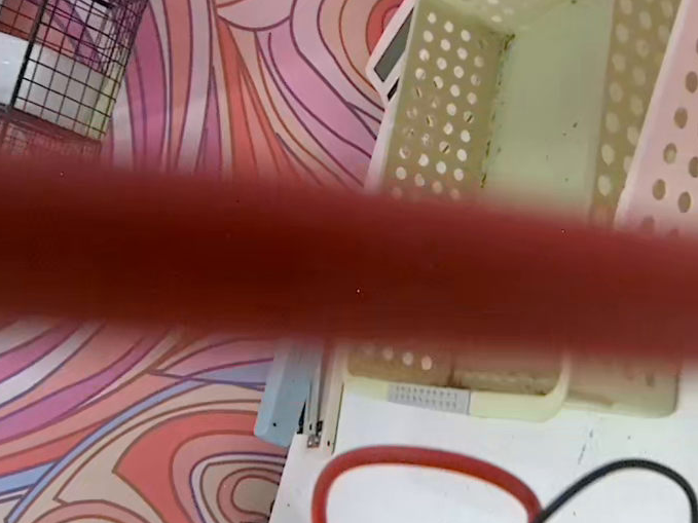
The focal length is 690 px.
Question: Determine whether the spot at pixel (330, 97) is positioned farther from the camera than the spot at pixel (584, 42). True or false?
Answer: true

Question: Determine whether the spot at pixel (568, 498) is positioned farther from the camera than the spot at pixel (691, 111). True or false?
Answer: true

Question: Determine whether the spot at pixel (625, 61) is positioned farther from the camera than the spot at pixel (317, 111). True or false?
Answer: false

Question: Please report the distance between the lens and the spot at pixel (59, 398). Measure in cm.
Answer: The spot at pixel (59, 398) sits about 69.1 cm away.

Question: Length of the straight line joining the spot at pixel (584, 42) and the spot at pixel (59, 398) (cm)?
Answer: It comes to 55.7 cm.

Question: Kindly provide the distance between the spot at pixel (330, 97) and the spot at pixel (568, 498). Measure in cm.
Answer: Roughly 51.0 cm in a straight line.

